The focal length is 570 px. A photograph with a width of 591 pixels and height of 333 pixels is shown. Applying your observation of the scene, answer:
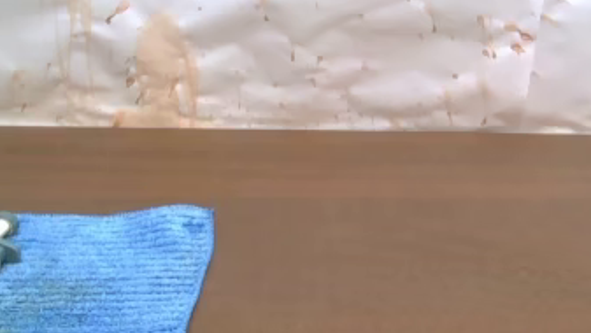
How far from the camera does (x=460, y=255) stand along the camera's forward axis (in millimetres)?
424

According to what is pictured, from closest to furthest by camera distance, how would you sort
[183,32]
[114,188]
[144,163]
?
[114,188]
[144,163]
[183,32]

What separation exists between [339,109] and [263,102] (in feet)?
0.270

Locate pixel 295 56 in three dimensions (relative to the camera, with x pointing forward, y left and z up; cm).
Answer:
(60.3, -0.1, 11.4)

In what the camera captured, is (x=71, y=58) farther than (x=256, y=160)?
Yes

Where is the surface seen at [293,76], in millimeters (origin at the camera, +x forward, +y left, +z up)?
(611, 1, 95)

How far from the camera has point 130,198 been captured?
0.492 metres

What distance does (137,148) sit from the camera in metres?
0.578

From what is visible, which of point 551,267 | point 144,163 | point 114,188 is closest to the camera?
point 551,267

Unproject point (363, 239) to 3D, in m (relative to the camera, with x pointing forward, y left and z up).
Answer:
(0.442, -0.054, -0.057)

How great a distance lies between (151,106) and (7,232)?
23.4 centimetres

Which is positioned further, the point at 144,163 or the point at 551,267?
the point at 144,163

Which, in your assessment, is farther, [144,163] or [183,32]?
[183,32]

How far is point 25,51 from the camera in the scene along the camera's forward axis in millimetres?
600

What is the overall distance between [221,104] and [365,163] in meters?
0.173

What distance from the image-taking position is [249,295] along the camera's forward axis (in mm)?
381

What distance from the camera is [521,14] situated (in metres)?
0.585

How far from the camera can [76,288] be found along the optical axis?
381mm

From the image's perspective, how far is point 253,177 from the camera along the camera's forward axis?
1.736ft

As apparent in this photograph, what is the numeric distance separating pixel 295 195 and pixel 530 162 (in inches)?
9.99

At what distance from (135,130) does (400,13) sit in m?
0.303

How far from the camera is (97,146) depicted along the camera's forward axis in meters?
0.581

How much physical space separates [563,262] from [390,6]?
306 mm
